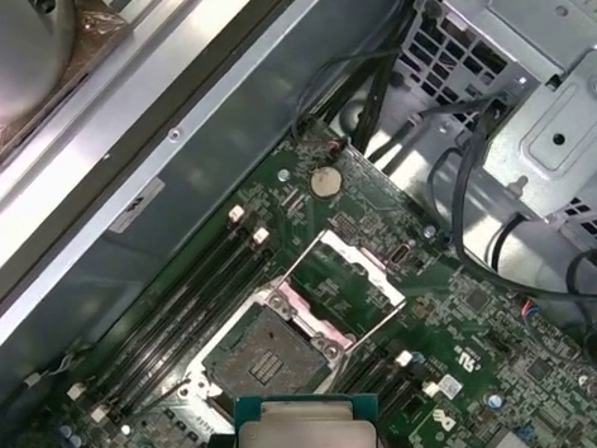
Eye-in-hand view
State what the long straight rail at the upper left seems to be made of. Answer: metal
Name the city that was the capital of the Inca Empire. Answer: The capital of the Inca Empire was Cusco.
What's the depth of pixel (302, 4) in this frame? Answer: 18.8 cm
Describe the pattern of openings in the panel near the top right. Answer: a grid of small holes
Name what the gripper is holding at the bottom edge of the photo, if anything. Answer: a computer processor chip
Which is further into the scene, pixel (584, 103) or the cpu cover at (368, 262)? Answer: the cpu cover at (368, 262)
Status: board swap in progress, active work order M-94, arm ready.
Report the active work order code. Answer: The active work order is M-94.
